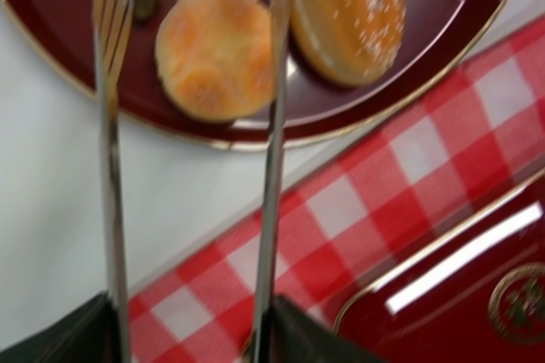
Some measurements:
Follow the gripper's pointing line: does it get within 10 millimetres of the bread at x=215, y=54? No
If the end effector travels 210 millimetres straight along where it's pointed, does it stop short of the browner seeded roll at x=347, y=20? No
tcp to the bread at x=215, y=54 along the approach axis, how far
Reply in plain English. 131 millimetres.
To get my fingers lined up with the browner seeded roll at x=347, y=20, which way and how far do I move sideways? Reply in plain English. 73 millimetres right to line up with the browner seeded roll at x=347, y=20.
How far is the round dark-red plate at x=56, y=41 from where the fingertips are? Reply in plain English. Looks like 178 millimetres.
